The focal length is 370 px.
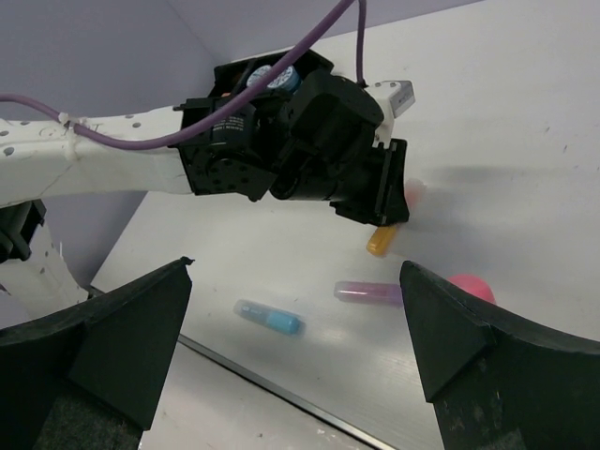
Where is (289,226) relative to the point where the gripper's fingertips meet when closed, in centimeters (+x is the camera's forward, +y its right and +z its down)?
(43.9, -2.4, -1.3)

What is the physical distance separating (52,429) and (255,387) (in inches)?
16.90

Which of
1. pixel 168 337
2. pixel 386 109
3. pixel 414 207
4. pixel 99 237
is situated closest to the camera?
pixel 168 337

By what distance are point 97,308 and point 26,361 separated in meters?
0.03

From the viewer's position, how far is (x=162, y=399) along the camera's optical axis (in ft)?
1.75

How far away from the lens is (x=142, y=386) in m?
0.11

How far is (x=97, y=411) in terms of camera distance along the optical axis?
0.09 m

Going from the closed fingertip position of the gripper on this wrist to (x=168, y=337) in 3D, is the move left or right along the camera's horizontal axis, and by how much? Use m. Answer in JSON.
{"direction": "left", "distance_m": 0.043}

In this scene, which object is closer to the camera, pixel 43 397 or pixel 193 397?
pixel 43 397

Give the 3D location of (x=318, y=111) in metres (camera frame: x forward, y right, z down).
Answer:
(0.289, 0.008, -0.087)

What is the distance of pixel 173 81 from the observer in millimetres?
968

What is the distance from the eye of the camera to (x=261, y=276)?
564 millimetres

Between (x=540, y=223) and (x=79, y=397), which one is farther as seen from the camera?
(x=540, y=223)

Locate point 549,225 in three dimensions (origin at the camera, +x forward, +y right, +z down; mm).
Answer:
(389, 258, 3)

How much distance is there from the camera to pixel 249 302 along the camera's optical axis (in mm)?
549

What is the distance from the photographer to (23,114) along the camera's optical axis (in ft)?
2.38

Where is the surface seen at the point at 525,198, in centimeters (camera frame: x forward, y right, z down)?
(41.6, 24.8, -2.7)

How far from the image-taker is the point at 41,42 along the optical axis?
2.436 feet

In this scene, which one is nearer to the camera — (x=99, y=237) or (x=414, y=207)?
(x=414, y=207)

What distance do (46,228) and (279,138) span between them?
29.9cm

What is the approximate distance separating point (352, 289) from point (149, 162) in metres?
0.28

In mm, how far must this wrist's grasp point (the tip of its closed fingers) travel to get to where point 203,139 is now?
173

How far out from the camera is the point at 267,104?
0.34 meters

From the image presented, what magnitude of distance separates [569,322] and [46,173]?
47.4cm

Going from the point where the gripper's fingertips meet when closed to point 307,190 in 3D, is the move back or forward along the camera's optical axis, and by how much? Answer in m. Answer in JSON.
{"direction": "forward", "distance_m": 0.193}

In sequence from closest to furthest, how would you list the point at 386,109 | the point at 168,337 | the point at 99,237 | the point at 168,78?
the point at 168,337, the point at 386,109, the point at 99,237, the point at 168,78

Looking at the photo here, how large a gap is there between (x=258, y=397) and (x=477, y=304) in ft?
1.40
